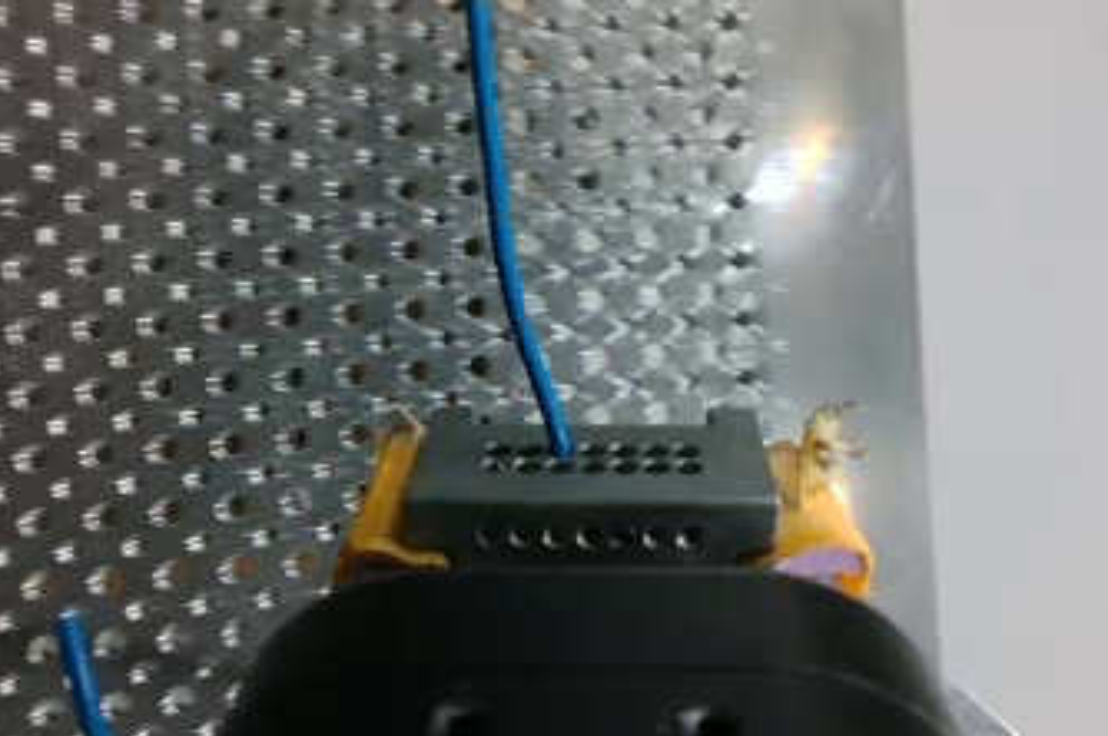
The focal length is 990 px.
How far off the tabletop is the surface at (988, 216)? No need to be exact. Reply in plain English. It's 0 centimetres up.
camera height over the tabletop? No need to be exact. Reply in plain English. The camera is at 33 centimetres.
